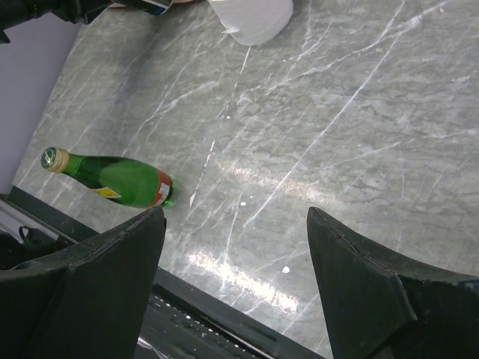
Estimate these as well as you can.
Question: Suppose the picture were reflected as in a mirror. Where would the green bottle seen at (129, 182) sit relative to the gripper, right or left?
a: left
b: right
Answer: b

Question: Looking from the camera, where would a wedge on the green bottle seen at (129, 182) stop it from drifting sideways into the white roll, right or left?
a: right
b: left
Answer: a

